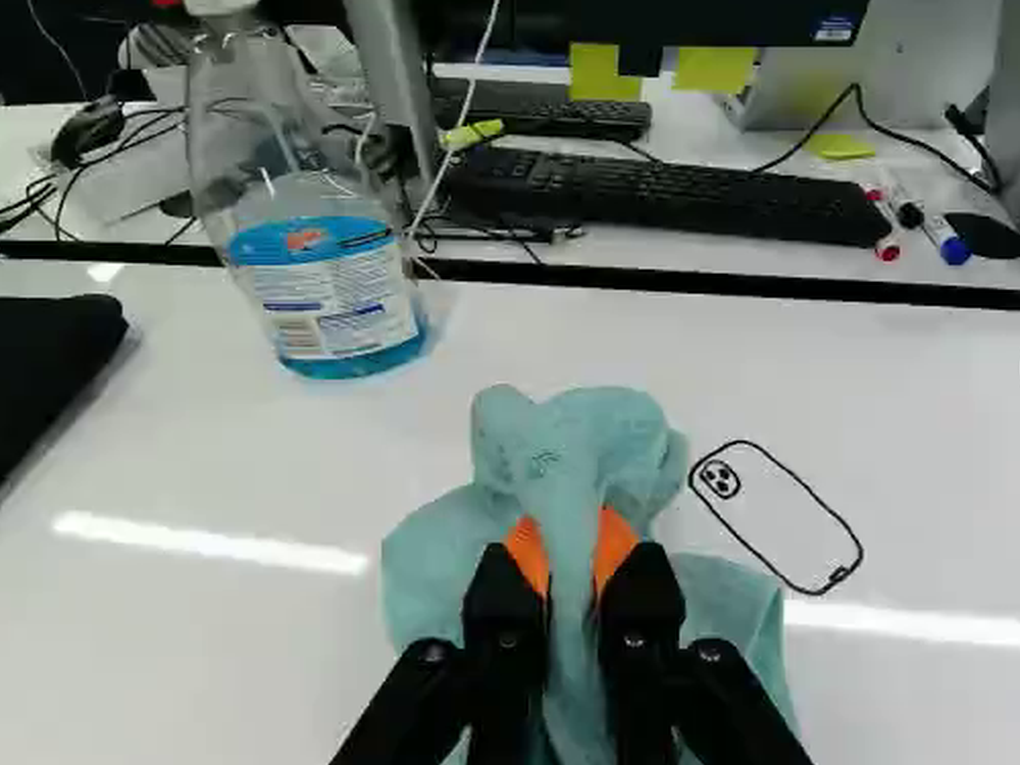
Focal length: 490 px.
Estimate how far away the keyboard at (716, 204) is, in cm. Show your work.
True size: about 42.7 cm
Edges: (445, 177), (886, 221)
Size in pixels = sqrt((886 - 445)^2 + (221 - 177)^2) = 443 px
Depth = focal length * true size / size in pixels = 490 * 42.7 / 443 = 47.2 cm
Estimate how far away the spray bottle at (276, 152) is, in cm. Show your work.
True size: about 7.7 cm
Edges: (193, 189), (322, 132)
Size in pixels = sqrt((322 - 193)^2 + (189 - 132)^2) = 141 px
Depth = focal length * true size / size in pixels = 490 * 7.7 / 141 = 26.8 cm
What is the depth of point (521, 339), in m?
0.39
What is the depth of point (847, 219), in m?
0.46
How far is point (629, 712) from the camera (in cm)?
10.9
